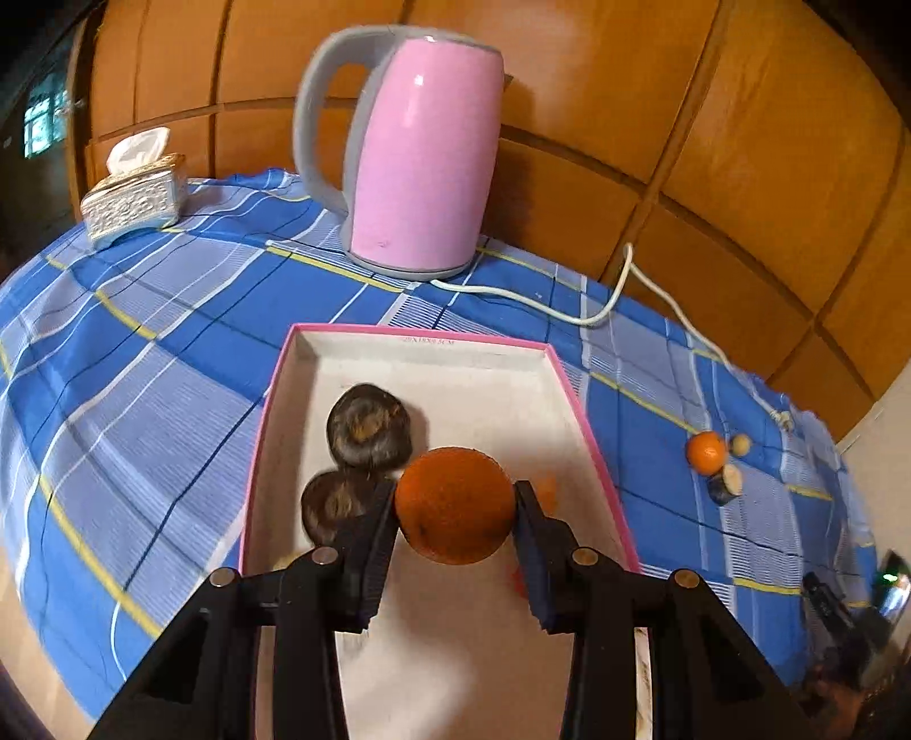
Would a ruler show the large orange at (454, 497) as wider than 0.09 metres?
Options: Yes | No
No

Which is nearer in depth, the small orange at (706, 451) or the tray at (454, 658)?
Options: the small orange | the tray
the tray

From the camera, how far is the large orange at (454, 497)?
Options: 0.054 metres | 0.097 metres
0.097 metres

Estimate how far the small orange at (706, 451) lies from the tray at (454, 658) in the physical scene.
Options: 0.727 metres | 0.257 metres | 0.432 metres | 0.153 metres
0.257 metres

